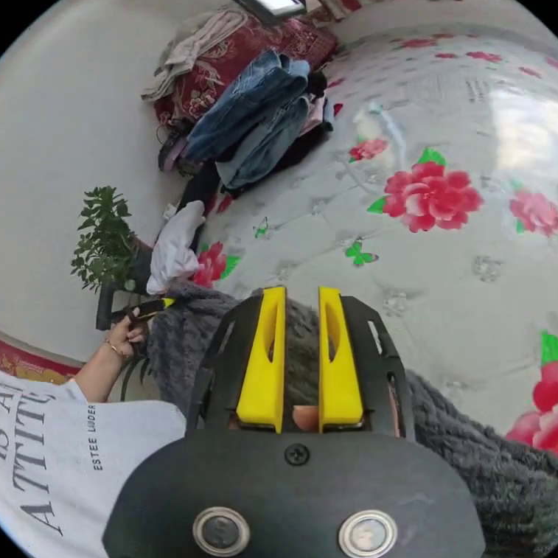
- Depth to pixel (x=381, y=163), please.
a) 57.8 centimetres b) 35.1 centimetres
- b)
- how far away is pixel (x=344, y=151) from the camera in this shot
a) 44.1 centimetres b) 22.0 centimetres c) 31.2 centimetres
- a)
- What's the camera depth reading for pixel (x=239, y=248)?
a) 539.5 centimetres b) 253.1 centimetres c) 55.7 centimetres d) 118.8 centimetres
- c)
- Given pixel (x=318, y=224) and pixel (x=186, y=183), return the one closer to the camera.
a) pixel (x=186, y=183) b) pixel (x=318, y=224)
- b)
- Estimate the distance from the camera to pixel (x=385, y=208).
a) 30.9 centimetres b) 15.6 centimetres
- a)
- How far back from the lens is pixel (x=270, y=251)?
a) 77.7 centimetres b) 27.7 centimetres c) 130.2 centimetres d) 46.4 centimetres
- d)
- Pixel (x=381, y=163) is how far from pixel (x=186, y=183)?
a) 66.2 centimetres b) 126.8 centimetres c) 34.5 centimetres d) 18.0 centimetres
- b)
